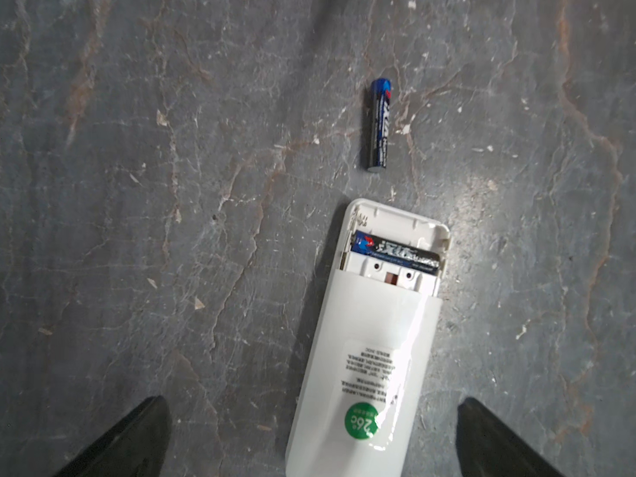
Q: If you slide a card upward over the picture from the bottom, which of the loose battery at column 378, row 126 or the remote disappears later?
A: The loose battery
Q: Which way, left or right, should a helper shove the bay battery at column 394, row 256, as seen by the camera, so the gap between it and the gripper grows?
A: Right
